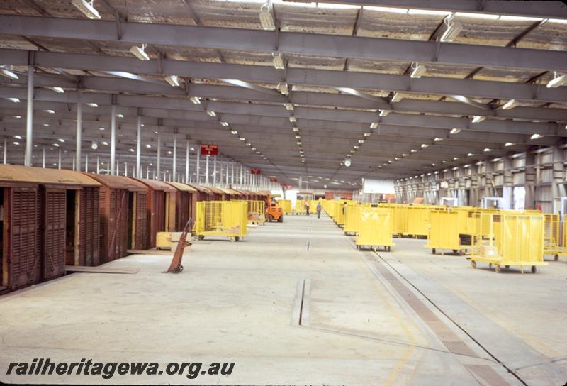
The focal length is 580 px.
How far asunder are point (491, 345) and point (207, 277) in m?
8.16

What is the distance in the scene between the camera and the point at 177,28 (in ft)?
49.0

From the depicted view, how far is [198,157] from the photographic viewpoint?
40.3 m

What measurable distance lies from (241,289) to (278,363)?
6.15 m

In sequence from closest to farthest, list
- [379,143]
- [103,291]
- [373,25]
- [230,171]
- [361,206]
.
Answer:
[103,291] < [373,25] < [361,206] < [379,143] < [230,171]

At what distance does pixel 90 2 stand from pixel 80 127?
8625 mm

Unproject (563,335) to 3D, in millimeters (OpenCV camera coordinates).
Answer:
(4383, 2222, 9133)

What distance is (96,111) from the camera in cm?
2900

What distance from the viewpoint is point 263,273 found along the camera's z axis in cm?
1603

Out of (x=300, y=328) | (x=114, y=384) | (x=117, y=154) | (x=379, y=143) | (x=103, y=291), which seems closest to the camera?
(x=114, y=384)

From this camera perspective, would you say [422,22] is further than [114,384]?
Yes

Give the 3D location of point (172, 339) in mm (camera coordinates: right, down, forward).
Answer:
(-1527, 2014, 8039)

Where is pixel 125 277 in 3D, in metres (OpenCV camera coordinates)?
(-3.89, 2.08, 14.35)

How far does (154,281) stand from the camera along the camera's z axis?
13.9 m

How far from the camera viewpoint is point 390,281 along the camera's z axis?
15195 mm

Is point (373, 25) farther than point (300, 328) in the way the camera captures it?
Yes

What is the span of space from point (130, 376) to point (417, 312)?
6255mm

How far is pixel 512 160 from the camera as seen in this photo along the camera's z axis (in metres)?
41.0

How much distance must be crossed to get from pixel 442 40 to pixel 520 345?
25.5 ft

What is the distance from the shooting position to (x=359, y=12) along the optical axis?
13812mm

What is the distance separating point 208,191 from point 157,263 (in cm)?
1616

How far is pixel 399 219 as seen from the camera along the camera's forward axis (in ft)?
107

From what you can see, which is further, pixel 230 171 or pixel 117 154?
pixel 230 171
